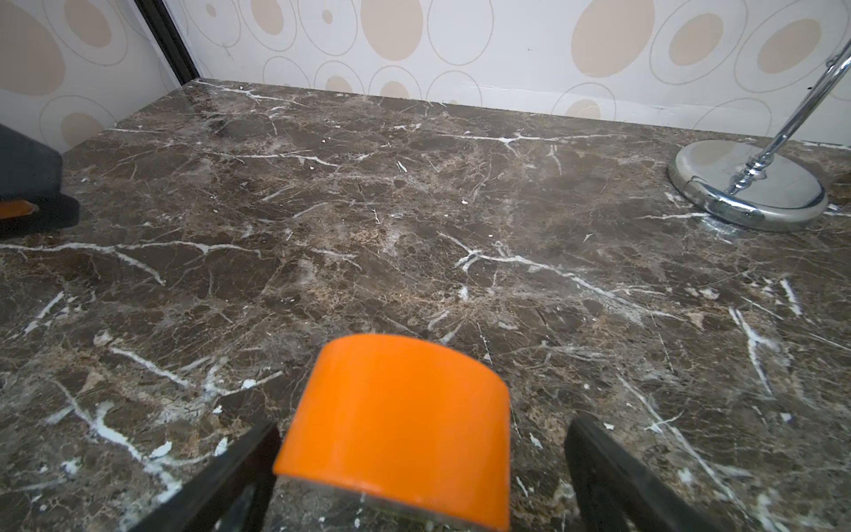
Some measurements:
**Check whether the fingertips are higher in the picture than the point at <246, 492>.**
yes

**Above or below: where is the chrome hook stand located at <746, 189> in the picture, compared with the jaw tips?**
above

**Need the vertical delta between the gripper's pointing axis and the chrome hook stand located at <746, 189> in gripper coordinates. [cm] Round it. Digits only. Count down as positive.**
-1

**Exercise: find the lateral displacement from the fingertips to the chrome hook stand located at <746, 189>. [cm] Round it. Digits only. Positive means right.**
35

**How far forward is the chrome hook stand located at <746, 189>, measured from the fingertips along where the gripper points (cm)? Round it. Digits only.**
27

